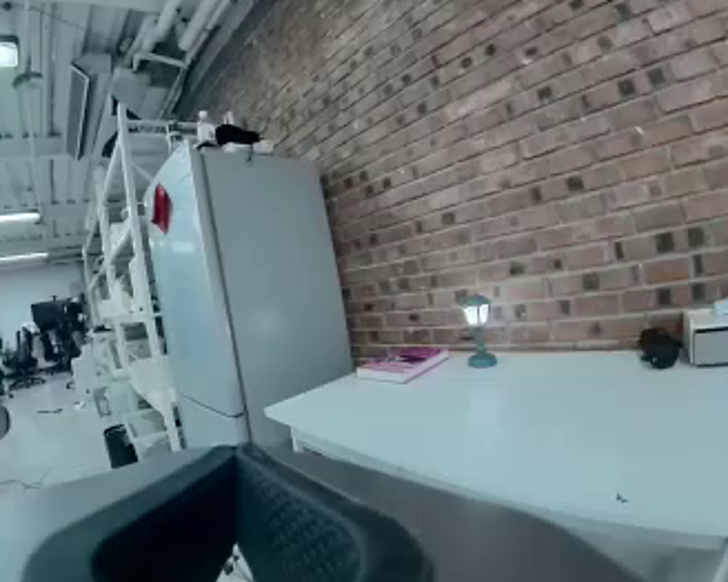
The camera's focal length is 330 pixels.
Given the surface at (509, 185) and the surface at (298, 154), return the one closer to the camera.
The surface at (509, 185).
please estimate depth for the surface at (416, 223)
44.6 inches.
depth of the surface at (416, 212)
44.4 inches.
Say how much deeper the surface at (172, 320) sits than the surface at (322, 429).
17.7 inches.
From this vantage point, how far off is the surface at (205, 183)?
34.7 inches.
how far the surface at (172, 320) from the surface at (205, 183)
21.4 inches.
